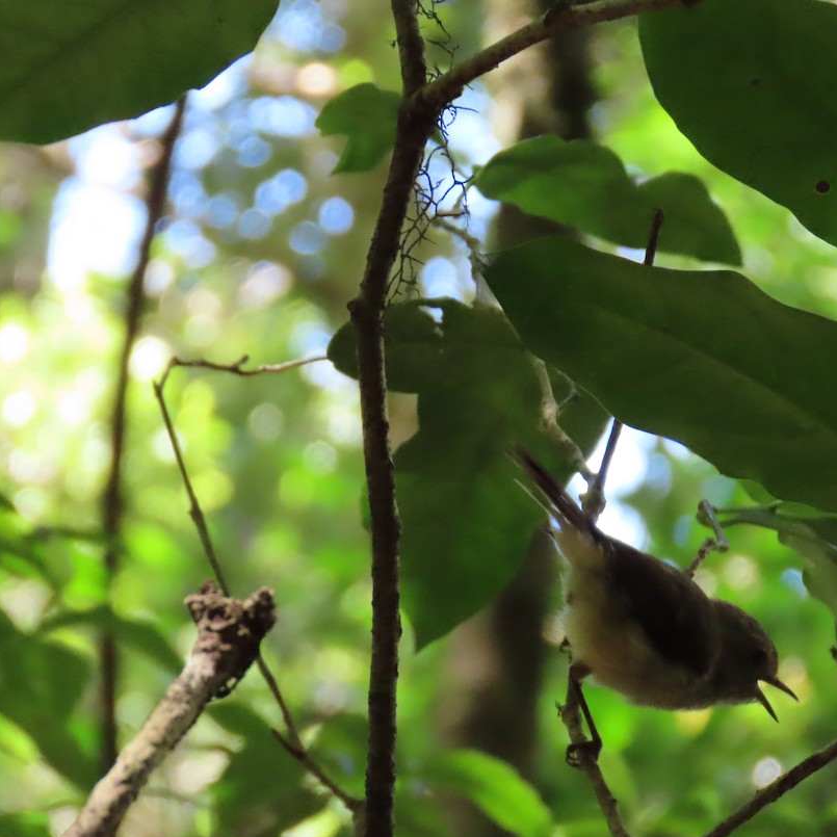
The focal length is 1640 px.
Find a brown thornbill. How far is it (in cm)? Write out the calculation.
Location: (652, 620)
Opposite edges: (517, 458), (774, 717)
Size in pixels = sqrt((774 - 517)^2 + (717 - 458)^2) = 365 px
True size: about 9.6 cm
Distance from the camera = focal length * true size / size in pixels = 1640 * 9.6 / 365 = 43.1 cm
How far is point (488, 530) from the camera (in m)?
0.360
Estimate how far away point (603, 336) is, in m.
0.304
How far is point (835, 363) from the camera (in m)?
0.309
